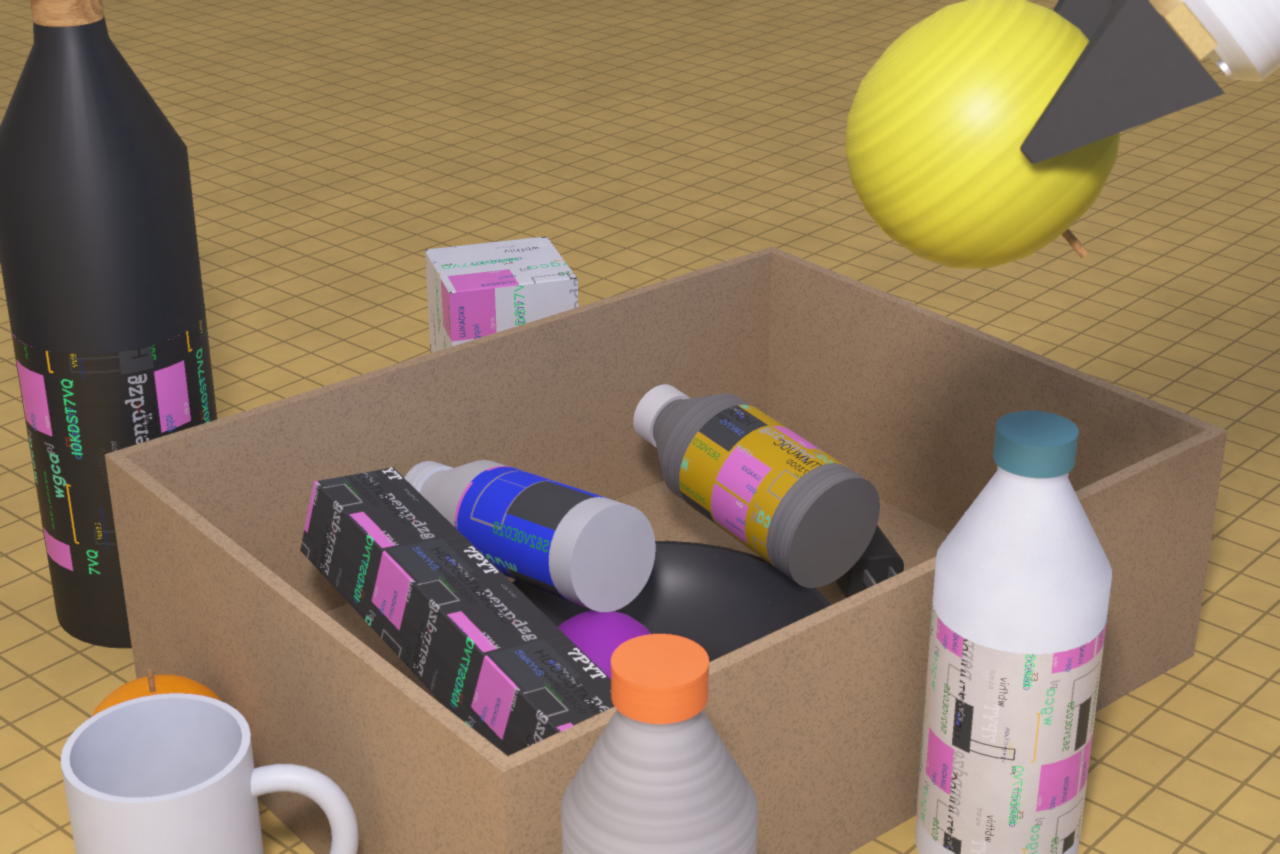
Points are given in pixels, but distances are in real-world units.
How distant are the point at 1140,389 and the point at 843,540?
374mm

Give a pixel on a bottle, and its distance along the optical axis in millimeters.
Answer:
[1014, 656], 712 millimeters

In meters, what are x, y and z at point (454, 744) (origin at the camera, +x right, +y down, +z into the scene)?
(-0.064, 0.109, 0.658)

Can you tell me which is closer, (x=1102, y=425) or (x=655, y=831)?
(x=655, y=831)

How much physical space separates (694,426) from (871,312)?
152 millimetres

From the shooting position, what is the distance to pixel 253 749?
0.806 meters

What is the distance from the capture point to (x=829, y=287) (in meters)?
1.035

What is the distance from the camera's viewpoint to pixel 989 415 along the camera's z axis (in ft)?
3.176

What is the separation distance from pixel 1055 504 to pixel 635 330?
0.358 meters

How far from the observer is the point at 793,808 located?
2.457 ft

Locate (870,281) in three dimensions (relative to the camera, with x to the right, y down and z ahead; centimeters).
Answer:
(16.1, -10.2, 134.5)

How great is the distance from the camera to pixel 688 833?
0.585 meters

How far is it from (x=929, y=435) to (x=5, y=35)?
4.248 ft

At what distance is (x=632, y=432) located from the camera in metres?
1.042

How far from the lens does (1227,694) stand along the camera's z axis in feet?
2.910

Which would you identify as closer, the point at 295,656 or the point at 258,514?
the point at 295,656

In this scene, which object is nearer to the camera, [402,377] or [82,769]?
[82,769]

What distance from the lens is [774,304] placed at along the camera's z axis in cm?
107.4
